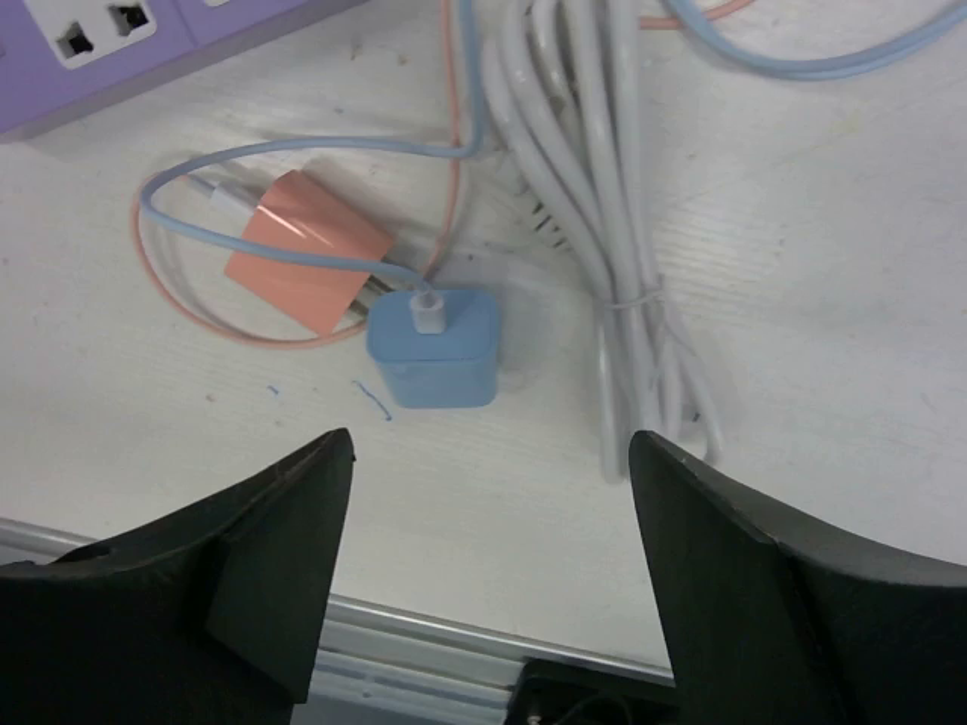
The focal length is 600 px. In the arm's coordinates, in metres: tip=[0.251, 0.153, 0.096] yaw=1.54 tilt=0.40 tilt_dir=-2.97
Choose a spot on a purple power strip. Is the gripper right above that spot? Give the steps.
Purple power strip: pixel (151, 43)
Going straight down, the gripper lands at: (512, 312)
Offset right in the picture ≈ -0.099 m
Offset up in the picture ≈ 0.090 m
Picture right, in the arm's axes = (cos(yaw), sin(yaw)) = (cos(1.54), sin(1.54)) = (0.031, 1.000)
Picture up, in the arm's axes = (-sin(yaw), cos(yaw)) = (-1.000, 0.031)
Move = offset right · picture right + offset up · picture up = -0.099 · (0.031, 1.000) + 0.090 · (-1.000, 0.031) = (-0.093, -0.096) m
New position = tip + move = (0.251, 0.153) + (-0.093, -0.096) = (0.158, 0.057) m
Length of the move = √((-0.093)² + (-0.096)²) = 0.134 m
Lined up (within 0.02 m)? 0.134 ≥ 0.02, so no
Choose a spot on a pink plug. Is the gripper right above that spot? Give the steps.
Pink plug: pixel (318, 219)
Going straight down, the gripper lands at: (512, 312)
Offset right in the picture ≈ -0.062 m
Offset up in the picture ≈ 0.039 m
Picture right, in the arm's axes = (cos(yaw), sin(yaw)) = (cos(1.54), sin(1.54)) = (0.031, 1.000)
Picture up, in the arm's axes = (-sin(yaw), cos(yaw)) = (-1.000, 0.031)
Move = offset right · picture right + offset up · picture up = -0.062 · (0.031, 1.000) + 0.039 · (-1.000, 0.031) = (-0.041, -0.061) m
New position = tip + move = (0.251, 0.153) + (-0.041, -0.061) = (0.210, 0.092) m
Length of the move = √((-0.041)² + (-0.061)²) = 0.073 m
Lined up (within 0.02 m)? 0.073 ≥ 0.02, so no
